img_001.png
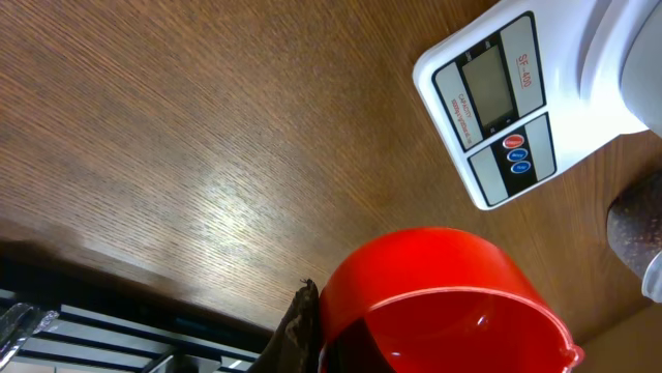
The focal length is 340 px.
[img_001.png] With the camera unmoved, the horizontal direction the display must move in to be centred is left.
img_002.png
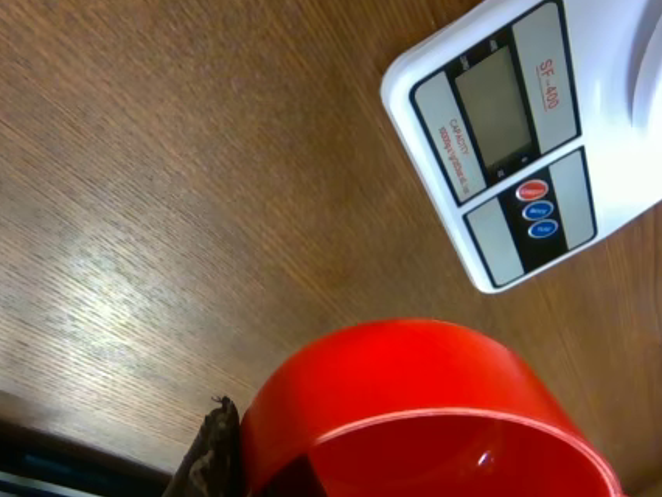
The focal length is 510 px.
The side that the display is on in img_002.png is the right.
